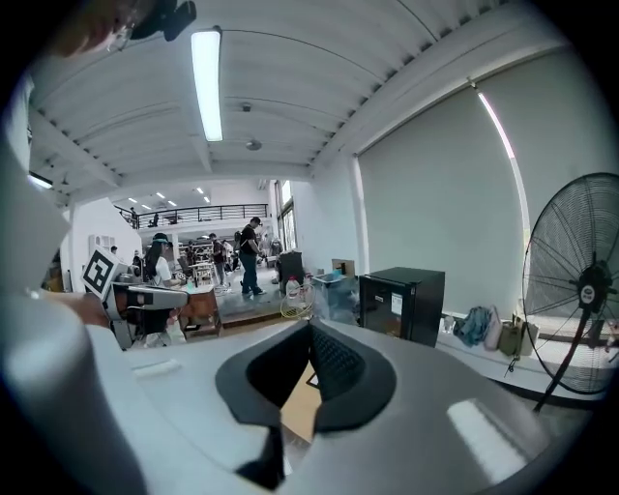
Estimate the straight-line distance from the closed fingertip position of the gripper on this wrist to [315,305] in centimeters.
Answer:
210.6

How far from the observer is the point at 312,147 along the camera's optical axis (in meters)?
2.216

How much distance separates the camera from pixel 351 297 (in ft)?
6.179

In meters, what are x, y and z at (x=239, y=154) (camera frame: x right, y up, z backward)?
(-1.178, 1.568, -2.072)

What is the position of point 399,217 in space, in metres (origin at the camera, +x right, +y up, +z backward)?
(1.039, 0.350, -1.507)

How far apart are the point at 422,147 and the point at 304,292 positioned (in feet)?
7.939

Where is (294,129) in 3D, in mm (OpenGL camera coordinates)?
(-212, 1667, -1720)

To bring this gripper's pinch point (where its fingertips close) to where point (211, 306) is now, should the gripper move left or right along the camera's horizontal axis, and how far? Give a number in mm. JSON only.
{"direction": "left", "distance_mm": 1501}

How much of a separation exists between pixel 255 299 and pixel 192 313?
127.5cm

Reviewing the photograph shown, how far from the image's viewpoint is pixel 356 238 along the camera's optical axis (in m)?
1.959

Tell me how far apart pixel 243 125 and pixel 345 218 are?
6.311 ft

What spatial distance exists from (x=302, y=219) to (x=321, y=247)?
108.6 cm

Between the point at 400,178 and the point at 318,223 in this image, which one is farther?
the point at 318,223

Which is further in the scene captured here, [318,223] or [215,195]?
[215,195]

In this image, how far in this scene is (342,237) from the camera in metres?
2.225

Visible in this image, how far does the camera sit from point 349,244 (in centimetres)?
210.1

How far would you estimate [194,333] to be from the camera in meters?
1.780

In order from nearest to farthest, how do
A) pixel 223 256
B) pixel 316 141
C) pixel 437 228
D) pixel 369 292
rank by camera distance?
pixel 369 292 → pixel 437 228 → pixel 316 141 → pixel 223 256

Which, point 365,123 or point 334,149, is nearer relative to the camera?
point 365,123

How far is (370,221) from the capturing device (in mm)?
1913

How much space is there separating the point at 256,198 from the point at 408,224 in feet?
19.060

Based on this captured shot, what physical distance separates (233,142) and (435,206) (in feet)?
8.826

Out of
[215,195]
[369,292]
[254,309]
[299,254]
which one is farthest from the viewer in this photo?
[215,195]

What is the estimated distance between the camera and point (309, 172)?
2849mm

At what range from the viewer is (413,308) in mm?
568

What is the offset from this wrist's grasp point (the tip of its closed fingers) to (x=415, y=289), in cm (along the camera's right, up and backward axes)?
(48.9, -13.9, -46.1)

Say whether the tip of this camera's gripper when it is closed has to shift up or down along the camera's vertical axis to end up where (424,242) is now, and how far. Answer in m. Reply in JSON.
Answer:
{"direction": "up", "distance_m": 0.107}
